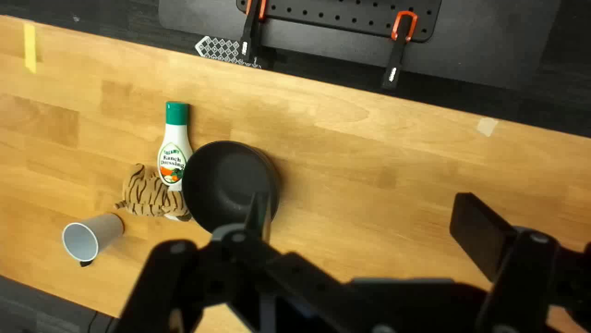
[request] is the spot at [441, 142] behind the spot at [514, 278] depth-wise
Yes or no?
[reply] yes
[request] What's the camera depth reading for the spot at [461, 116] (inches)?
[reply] 20.3 inches
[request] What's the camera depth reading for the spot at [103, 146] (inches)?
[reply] 26.5 inches
